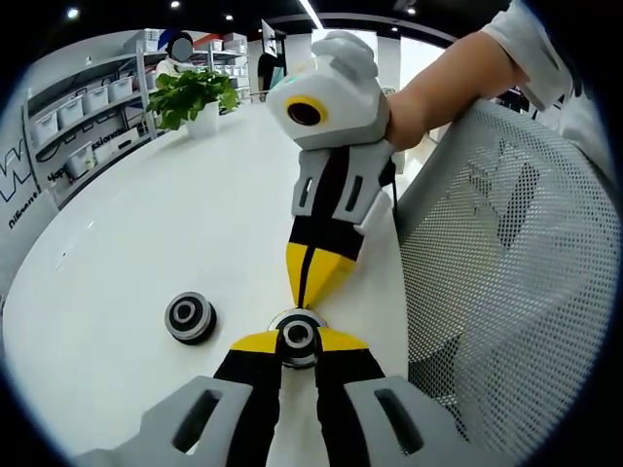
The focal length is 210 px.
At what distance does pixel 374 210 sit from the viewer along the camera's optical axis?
126mm

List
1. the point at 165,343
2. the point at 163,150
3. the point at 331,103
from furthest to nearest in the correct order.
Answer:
the point at 163,150, the point at 165,343, the point at 331,103

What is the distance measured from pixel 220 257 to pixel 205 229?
0.189 feet

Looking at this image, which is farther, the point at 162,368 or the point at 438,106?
the point at 438,106

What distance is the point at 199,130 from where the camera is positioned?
621 mm

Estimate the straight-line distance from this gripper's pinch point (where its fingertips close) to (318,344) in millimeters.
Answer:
20

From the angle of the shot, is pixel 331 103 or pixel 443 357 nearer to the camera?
pixel 331 103

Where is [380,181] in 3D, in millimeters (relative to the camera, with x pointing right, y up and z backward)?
(48, 37, -128)

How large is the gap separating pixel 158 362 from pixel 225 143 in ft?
1.831

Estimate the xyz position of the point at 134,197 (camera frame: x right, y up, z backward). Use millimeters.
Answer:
(-374, 85, -324)

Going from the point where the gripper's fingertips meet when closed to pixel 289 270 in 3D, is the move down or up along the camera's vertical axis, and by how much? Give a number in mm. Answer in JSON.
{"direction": "up", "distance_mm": 33}

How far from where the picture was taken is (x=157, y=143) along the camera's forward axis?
754 millimetres

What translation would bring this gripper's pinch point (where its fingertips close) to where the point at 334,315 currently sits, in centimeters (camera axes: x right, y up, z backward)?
(1.7, -0.3, -3.6)

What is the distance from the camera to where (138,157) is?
623mm

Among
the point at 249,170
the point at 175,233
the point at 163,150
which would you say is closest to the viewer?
the point at 175,233

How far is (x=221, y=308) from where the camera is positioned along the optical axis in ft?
0.508

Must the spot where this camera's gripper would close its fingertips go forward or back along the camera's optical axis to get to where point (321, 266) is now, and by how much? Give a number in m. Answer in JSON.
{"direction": "forward", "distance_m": 0.019}

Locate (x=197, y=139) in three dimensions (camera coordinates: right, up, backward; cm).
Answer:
(-40.8, 36.0, -62.2)

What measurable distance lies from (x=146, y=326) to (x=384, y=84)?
568.4 cm

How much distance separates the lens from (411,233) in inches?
9.40

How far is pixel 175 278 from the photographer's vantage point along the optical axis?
176 millimetres

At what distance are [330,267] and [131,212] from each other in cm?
38.0

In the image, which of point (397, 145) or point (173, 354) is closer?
point (173, 354)

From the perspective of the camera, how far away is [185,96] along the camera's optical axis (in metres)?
0.492

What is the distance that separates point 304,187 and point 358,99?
0.085 m

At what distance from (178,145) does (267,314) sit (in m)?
0.750

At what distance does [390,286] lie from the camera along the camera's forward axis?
0.555ft
